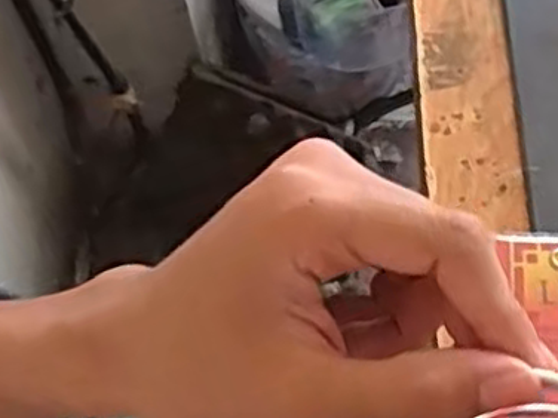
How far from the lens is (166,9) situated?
44.70 inches

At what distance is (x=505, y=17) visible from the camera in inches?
13.68

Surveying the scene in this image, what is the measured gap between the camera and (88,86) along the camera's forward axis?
124.0cm

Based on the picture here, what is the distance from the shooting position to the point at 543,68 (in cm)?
33.3

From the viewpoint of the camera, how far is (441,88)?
1.108 ft

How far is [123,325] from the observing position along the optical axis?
262 millimetres

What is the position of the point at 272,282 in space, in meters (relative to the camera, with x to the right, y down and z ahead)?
(-0.001, 0.018, 0.223)

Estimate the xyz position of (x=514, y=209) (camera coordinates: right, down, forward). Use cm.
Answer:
(8.2, 0.0, 30.9)

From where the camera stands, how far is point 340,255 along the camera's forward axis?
0.217 m

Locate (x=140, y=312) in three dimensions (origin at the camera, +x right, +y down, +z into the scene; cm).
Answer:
(-3.7, 2.8, 25.9)

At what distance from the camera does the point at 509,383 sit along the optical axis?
207mm

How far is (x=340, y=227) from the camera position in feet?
0.702
